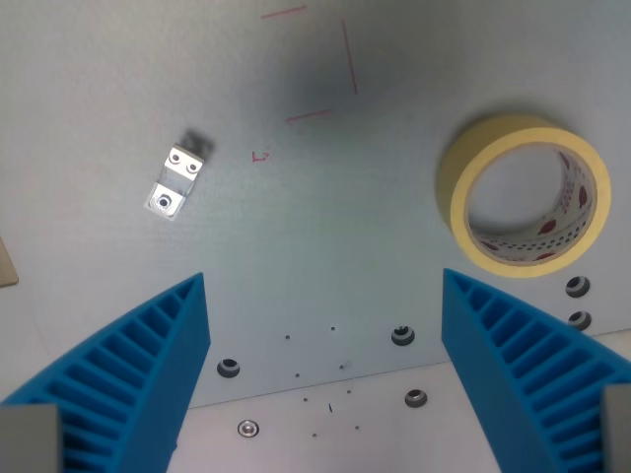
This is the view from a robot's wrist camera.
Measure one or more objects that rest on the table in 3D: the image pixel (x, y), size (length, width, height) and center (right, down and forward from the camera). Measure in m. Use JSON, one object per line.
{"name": "yellow masking tape roll", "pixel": [580, 213], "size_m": [0.101, 0.096, 0.048], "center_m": [0.132, -0.029, 0.394]}

